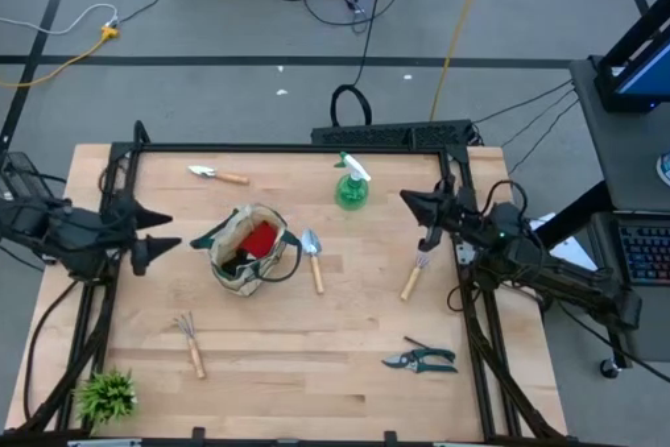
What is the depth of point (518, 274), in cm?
88.8
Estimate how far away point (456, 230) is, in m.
0.84
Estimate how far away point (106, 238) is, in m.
0.74
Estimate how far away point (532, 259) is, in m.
0.82
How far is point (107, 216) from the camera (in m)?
0.75
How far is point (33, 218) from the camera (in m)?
0.69
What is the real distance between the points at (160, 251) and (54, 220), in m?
0.20
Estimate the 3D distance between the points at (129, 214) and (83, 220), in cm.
8.4
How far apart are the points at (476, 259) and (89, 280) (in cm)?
85.0
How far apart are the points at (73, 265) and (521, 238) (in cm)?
92.7
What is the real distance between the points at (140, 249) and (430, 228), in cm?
54.6
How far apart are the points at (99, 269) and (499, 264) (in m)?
0.84
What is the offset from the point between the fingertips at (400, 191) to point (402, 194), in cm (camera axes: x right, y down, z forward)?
0.4, 0.6, -0.5
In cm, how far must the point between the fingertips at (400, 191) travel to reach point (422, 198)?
4.7
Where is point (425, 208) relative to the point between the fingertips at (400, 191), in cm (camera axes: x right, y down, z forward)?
4.4, 3.5, -2.0
